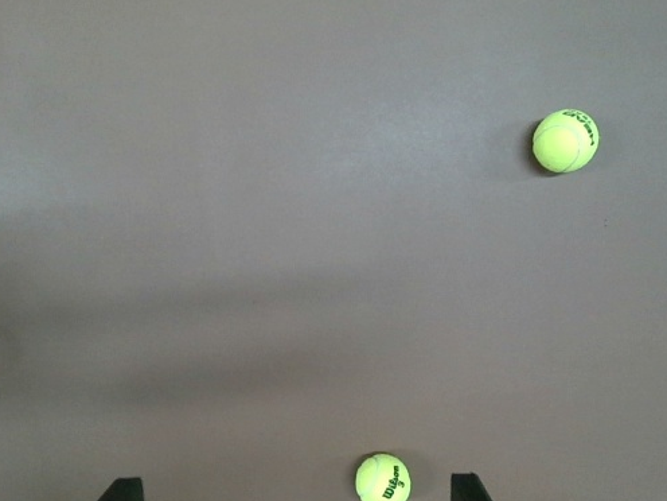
The span of the tennis ball at (566, 135) from edge to edge is 6.5 centimeters.
